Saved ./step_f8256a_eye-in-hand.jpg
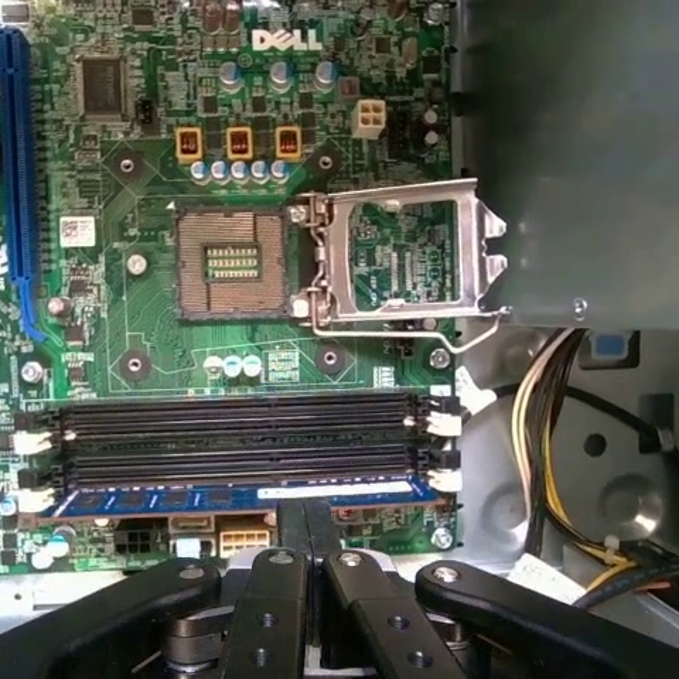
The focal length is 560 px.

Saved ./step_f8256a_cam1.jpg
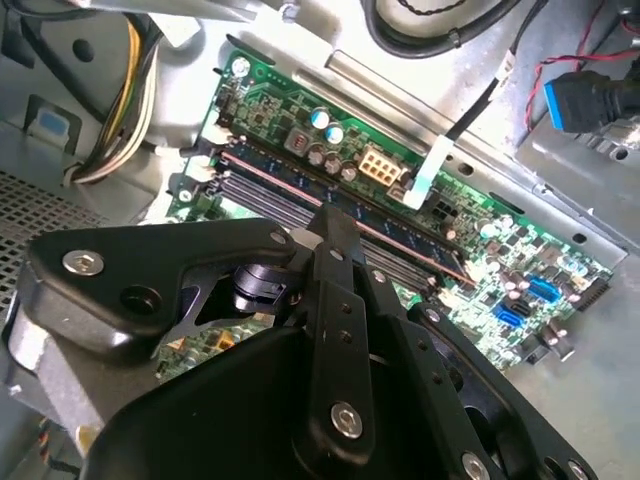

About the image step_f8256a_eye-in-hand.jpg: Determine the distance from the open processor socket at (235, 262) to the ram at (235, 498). About 0.087 metres, straight-line.
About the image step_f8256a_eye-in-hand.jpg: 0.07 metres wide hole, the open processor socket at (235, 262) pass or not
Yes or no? yes
